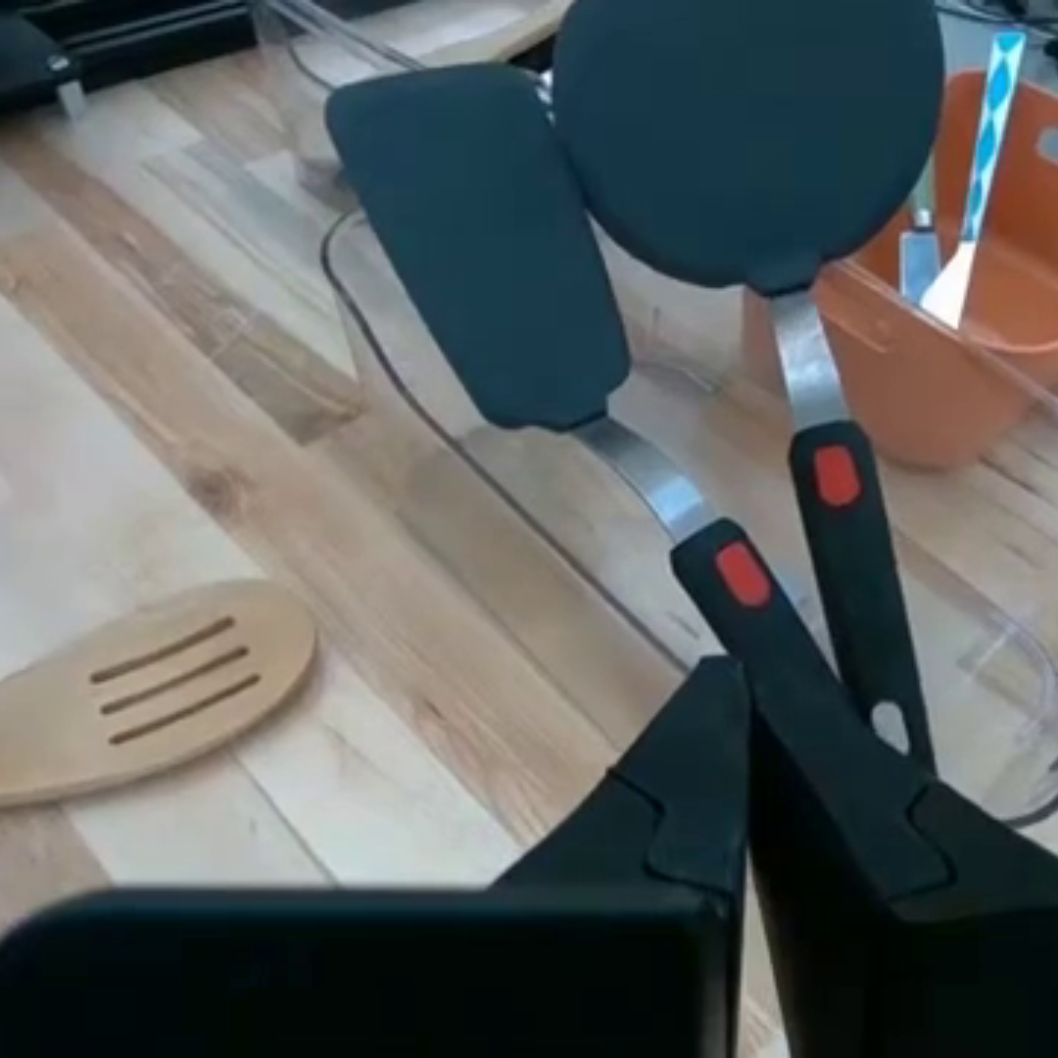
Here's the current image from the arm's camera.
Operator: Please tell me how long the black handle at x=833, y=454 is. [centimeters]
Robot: 9.0
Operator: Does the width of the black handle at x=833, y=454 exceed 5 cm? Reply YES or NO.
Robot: NO
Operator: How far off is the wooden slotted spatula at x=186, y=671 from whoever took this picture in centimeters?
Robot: 30.1
